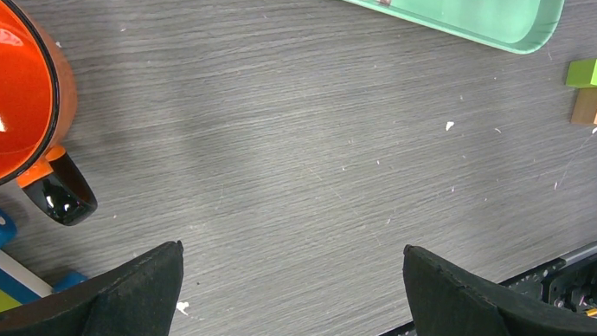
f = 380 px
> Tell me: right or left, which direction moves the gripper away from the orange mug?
Right
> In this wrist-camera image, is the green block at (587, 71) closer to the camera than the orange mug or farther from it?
Farther
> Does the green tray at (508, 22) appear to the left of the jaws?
No
